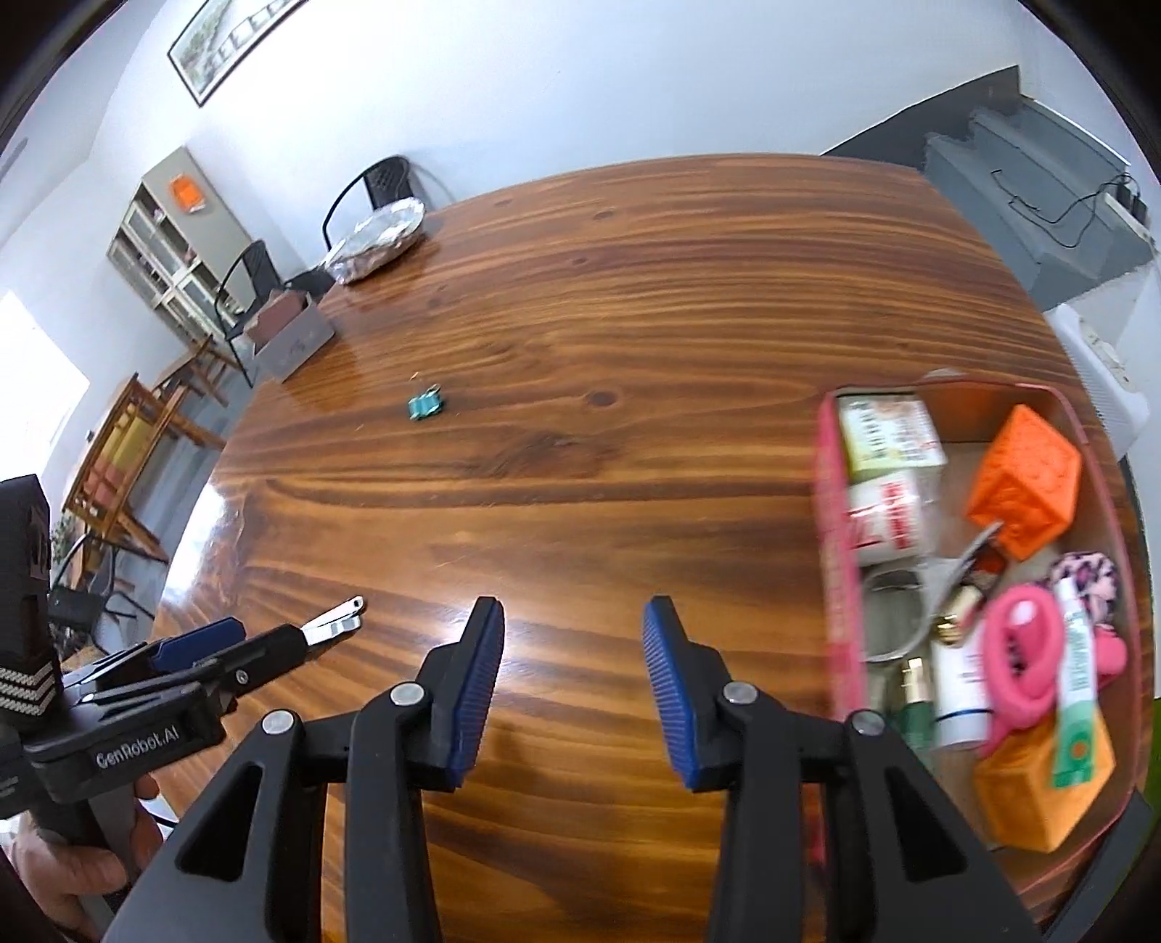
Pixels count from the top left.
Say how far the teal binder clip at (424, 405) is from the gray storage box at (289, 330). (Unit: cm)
30.9
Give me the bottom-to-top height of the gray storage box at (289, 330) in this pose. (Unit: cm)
9.0
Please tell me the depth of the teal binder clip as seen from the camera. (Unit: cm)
34.5
